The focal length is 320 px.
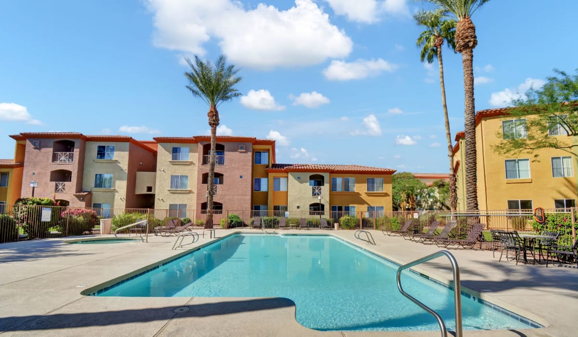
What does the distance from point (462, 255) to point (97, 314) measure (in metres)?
10.5

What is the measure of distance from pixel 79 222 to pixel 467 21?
23.9 meters

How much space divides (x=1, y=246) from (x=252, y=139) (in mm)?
21231

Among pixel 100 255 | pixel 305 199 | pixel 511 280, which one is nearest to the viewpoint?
pixel 511 280

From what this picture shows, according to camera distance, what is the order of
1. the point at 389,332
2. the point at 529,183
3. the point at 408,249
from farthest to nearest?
the point at 529,183 > the point at 408,249 > the point at 389,332

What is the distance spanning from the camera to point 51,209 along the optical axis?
1580 centimetres

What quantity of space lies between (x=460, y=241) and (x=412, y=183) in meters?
29.1

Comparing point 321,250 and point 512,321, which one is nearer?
point 512,321

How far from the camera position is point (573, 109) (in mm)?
19312

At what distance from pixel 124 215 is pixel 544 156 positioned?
29346mm

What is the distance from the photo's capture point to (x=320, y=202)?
30016 mm

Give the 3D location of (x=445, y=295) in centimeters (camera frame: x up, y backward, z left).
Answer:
(-263, -655, -322)

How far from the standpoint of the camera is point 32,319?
4062 mm

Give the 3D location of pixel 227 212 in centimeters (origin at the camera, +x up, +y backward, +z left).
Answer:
(-367, -2673, 516)

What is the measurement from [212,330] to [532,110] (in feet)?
81.2

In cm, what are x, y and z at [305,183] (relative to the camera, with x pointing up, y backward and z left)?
(-147, -3088, -157)

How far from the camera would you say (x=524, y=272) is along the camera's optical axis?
25.0 ft

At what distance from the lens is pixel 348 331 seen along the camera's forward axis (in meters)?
4.03

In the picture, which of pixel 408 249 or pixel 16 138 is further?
pixel 16 138

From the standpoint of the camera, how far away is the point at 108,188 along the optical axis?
3014cm

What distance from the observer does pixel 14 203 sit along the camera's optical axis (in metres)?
30.0

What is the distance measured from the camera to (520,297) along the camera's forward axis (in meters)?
5.44

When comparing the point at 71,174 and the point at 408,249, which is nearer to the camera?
the point at 408,249
